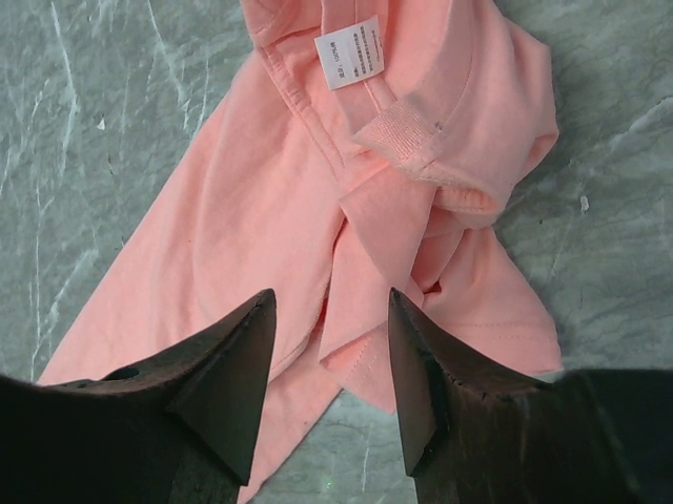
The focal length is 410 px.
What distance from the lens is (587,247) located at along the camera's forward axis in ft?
0.665

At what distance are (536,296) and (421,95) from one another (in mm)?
120

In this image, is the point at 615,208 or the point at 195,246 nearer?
the point at 615,208

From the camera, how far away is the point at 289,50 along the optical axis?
0.763 ft

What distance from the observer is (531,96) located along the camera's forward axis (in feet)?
0.568

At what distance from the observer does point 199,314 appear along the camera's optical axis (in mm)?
309

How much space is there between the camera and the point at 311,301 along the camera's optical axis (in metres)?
0.227

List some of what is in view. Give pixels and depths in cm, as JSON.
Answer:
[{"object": "bunched sleeve", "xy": [442, 169], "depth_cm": 15.4}, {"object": "white neck label", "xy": [349, 50], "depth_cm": 19.4}]

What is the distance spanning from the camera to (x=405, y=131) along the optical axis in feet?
0.514

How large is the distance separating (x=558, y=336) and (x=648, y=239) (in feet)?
0.204

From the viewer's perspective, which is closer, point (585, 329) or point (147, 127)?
point (585, 329)

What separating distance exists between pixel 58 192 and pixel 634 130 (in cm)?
44.3

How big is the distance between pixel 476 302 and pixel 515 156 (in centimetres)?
8.8

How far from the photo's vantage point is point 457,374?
2.96 inches

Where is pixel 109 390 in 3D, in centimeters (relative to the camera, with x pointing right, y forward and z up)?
(-3.6, 6.2, -2.1)

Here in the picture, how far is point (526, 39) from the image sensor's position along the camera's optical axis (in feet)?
0.626

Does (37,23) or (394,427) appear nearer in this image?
(394,427)

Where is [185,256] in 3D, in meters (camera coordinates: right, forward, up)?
(-0.121, 0.314, -0.005)
